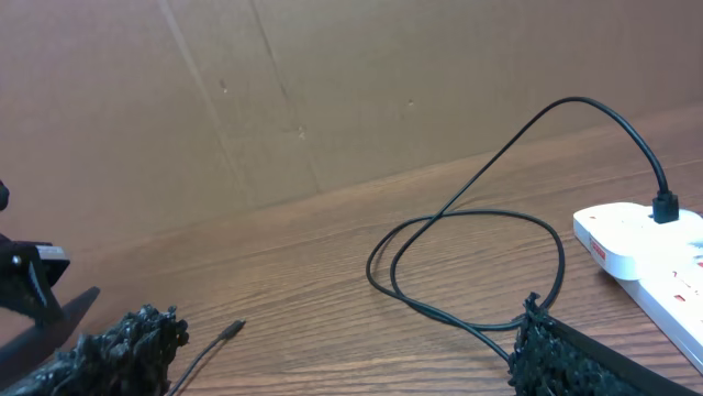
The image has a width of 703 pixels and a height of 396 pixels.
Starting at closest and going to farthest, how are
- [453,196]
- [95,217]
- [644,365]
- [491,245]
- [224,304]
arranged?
1. [644,365]
2. [491,245]
3. [224,304]
4. [453,196]
5. [95,217]

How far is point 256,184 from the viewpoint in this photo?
672mm

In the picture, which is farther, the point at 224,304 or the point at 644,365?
the point at 224,304

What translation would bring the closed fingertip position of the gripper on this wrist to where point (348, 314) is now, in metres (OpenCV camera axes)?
(0.001, 0.085, 0.270)

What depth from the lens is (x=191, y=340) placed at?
40.4cm

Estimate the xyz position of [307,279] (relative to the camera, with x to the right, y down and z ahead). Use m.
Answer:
(-0.051, 0.103, 0.439)

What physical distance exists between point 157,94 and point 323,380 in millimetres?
555

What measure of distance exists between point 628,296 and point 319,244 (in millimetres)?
346

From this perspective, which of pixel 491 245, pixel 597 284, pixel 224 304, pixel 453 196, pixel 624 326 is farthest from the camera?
pixel 453 196

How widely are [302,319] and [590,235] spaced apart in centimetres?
28.4

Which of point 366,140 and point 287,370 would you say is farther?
point 366,140

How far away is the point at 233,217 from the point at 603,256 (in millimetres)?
595

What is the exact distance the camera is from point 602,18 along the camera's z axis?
0.50m

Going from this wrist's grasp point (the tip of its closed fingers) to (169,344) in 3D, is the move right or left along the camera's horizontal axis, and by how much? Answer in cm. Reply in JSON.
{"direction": "left", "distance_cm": 4.6}

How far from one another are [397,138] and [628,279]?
0.40 meters

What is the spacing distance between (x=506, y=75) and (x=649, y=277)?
1.234 feet

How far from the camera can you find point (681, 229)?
0.826 feet

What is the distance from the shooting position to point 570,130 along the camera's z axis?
22.36 inches

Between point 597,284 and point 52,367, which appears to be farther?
point 597,284

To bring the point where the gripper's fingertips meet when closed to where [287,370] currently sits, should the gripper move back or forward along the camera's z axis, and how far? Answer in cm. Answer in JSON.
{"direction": "forward", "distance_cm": 23.1}

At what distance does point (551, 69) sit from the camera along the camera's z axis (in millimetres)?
535

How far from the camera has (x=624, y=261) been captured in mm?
261

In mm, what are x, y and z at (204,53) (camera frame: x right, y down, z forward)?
(-235, -234, 580)

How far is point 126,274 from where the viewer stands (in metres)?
0.61

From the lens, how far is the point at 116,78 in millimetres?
614

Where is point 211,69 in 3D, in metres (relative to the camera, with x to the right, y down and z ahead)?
(-0.228, -0.210, 0.590)

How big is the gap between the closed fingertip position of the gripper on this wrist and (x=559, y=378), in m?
0.05
